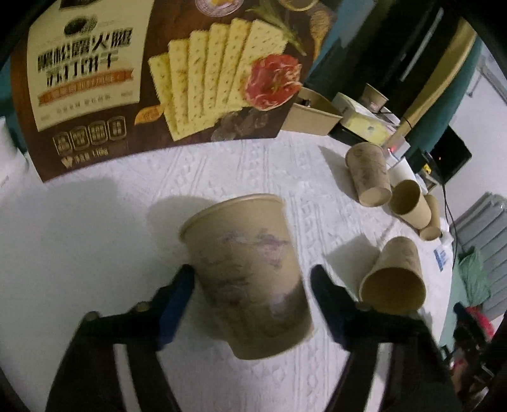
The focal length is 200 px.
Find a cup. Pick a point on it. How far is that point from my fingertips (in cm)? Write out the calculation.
Where the fingertips would meet: pixel (250, 266), depth ≈ 13.1 cm
Cup: pixel (244, 241), depth ≈ 9.5 cm
Forward = object depth − fingertip depth = 9.5 − 13.1 = -3.6 cm
Right of the fingertips ≈ -0.3 cm
Down from the fingertips ≈ -2.2 cm
Total distance = √(forward² + right² + down²) = √((-3.6)² + (-0.3)² + (-2.2)²) = 4.2 cm
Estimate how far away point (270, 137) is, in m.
0.274
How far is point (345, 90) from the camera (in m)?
0.834
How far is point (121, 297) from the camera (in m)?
0.108
